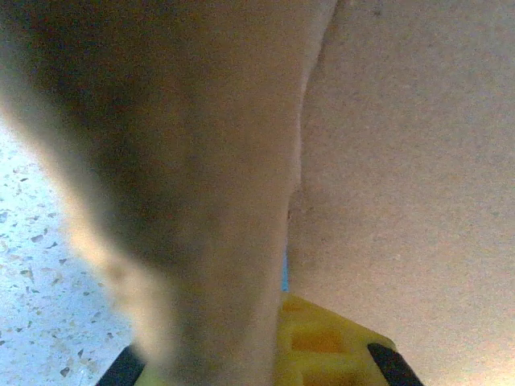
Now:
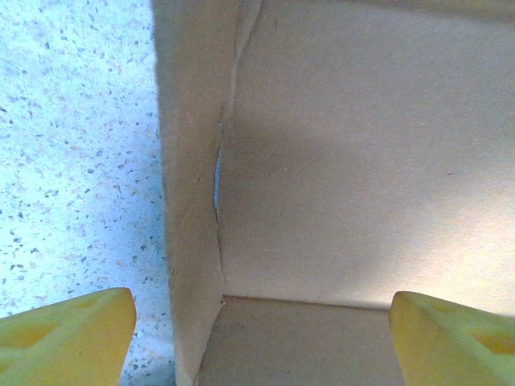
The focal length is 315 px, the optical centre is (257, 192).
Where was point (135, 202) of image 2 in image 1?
[57, 295]
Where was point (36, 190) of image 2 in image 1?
out of view
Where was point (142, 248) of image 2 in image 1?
[64, 372]
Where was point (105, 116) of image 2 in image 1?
[17, 158]
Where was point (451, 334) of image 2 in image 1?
on the gripper
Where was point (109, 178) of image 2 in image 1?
[15, 259]
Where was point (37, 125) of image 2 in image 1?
out of view
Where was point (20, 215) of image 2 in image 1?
out of view
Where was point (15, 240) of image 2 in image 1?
out of view
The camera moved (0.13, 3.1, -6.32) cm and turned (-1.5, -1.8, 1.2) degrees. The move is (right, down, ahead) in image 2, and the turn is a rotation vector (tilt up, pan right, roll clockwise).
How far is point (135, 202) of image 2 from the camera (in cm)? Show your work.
In image 1: (57, 295)
Lens distortion: small
Without the rotation = (57, 295) rotated by (1.5, 1.8, -1.2) degrees = (74, 288)
Shift in y = 288 - 202 = 86 px
Pixels from centre = 288 - 192 = 96 px
Depth = (focal length × move down - pixels from centre × move ahead) / shift = (315 × 3.1 - 96 × (-6.32)) / 86 = (976.5 - (-606.72)) / 86 = 1583.22 / 86 = 18.4 cm
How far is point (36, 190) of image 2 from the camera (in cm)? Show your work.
In image 1: out of view, so can't triangulate
Estimated depth ≈ 16.6 cm
